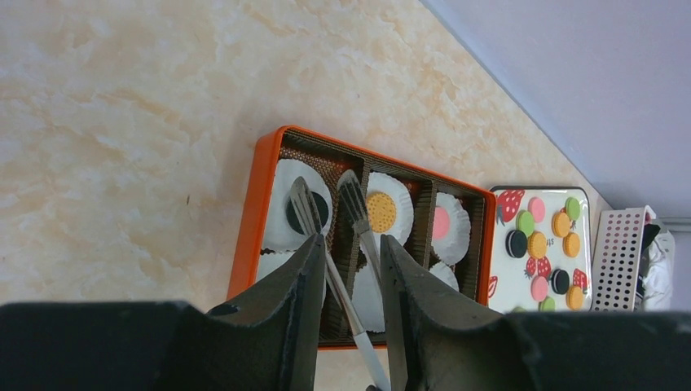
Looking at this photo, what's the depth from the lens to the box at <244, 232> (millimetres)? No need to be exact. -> 332
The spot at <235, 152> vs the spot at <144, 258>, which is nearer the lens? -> spot at <144, 258>
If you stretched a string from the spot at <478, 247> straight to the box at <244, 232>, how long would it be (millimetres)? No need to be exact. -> 315
